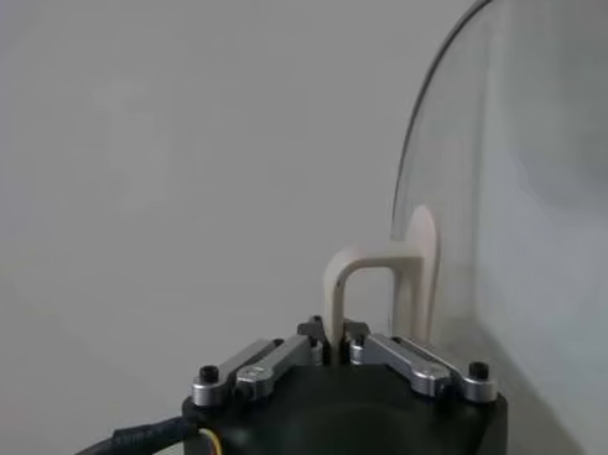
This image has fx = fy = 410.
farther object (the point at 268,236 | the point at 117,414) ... the point at 117,414
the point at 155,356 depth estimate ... 72.9 cm
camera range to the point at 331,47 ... 57.9 cm
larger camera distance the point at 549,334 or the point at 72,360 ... the point at 72,360
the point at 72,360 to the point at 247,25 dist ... 65.3 cm
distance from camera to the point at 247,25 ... 57.8 cm
